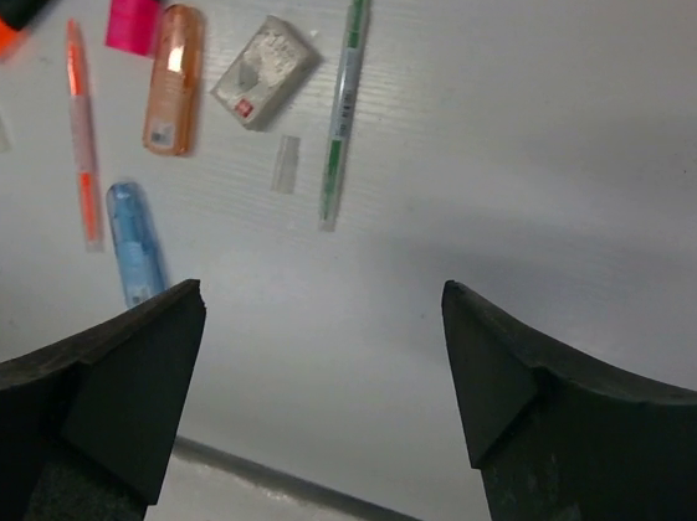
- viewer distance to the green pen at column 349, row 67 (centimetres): 26.0
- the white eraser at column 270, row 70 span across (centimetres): 3.3
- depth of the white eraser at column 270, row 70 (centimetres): 25.6
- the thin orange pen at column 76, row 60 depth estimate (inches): 11.7
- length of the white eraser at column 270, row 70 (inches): 2.1
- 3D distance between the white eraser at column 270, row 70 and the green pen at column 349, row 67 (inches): 1.7
